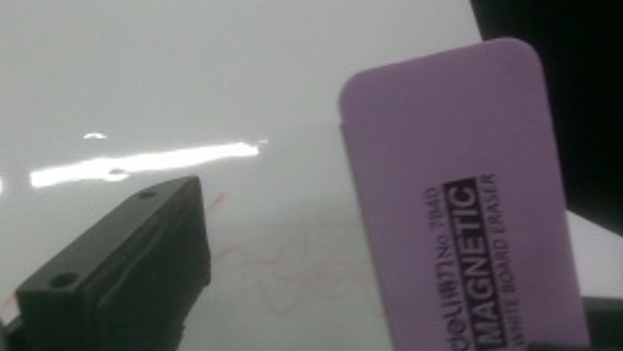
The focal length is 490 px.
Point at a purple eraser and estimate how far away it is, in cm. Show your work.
Pixel: (447, 127)
Edge pixels: (377, 267), (567, 227)
Span in the image = sqrt((567 - 377)**2 + (267 - 227)**2) = 194 px
Real span ~ 4.9 cm
Depth = focal length * real span / span in the image = 490 * 4.9 / 194 = 12.4 cm
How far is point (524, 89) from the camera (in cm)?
11.9
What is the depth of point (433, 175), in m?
0.119
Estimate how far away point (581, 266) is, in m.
0.420
